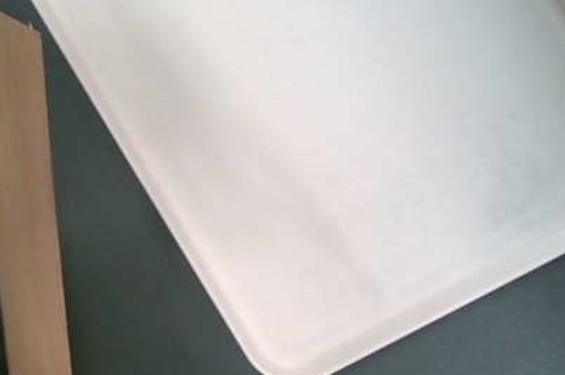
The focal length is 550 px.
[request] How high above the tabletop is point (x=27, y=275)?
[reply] Approximately 159 mm
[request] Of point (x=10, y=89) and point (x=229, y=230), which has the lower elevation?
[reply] Point (x=229, y=230)
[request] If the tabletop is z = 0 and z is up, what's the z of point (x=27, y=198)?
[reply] Approximately 150 mm
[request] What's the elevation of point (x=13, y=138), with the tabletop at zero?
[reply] Approximately 154 mm
